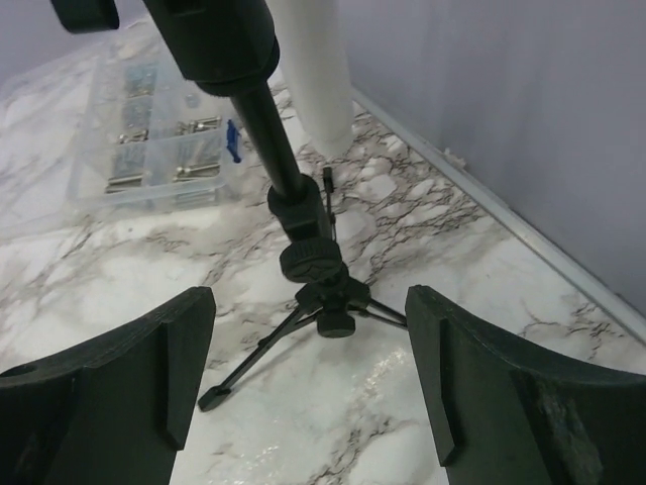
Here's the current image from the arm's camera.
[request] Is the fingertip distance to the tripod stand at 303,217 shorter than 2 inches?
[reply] yes
